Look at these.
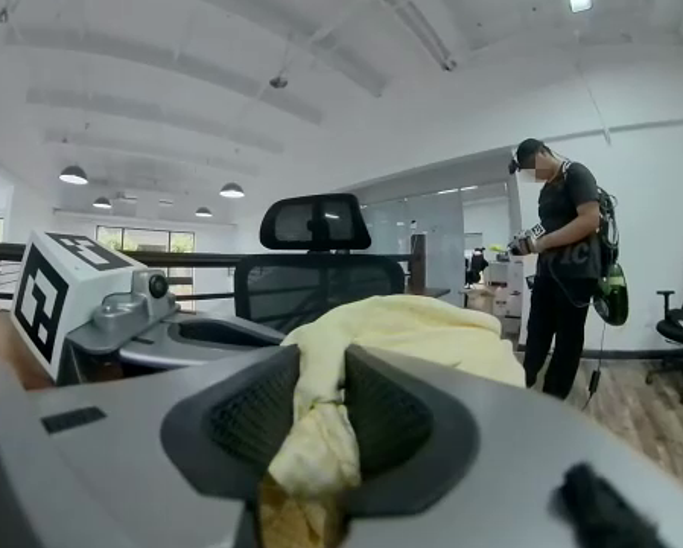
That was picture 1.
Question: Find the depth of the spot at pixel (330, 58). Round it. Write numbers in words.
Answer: two hundred sixteen centimetres

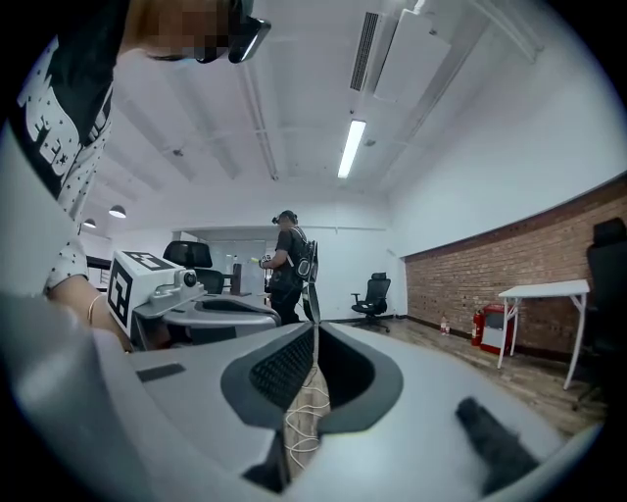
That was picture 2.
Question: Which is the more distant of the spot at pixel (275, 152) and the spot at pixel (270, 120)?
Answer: the spot at pixel (275, 152)

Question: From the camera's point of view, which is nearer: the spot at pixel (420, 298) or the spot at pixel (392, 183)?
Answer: the spot at pixel (420, 298)

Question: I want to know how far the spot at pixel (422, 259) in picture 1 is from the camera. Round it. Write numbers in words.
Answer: two hundred ninety centimetres

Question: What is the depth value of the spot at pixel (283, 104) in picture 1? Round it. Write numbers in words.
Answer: three hundred twenty centimetres

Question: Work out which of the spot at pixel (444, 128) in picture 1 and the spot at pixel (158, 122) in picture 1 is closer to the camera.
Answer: the spot at pixel (444, 128) in picture 1

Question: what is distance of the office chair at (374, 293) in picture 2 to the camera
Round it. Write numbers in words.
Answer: two hundred eighty-eight centimetres

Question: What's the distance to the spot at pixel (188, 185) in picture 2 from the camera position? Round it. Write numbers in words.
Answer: three hundred forty-four centimetres

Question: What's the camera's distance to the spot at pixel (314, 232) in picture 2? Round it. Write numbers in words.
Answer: three hundred forty-three centimetres

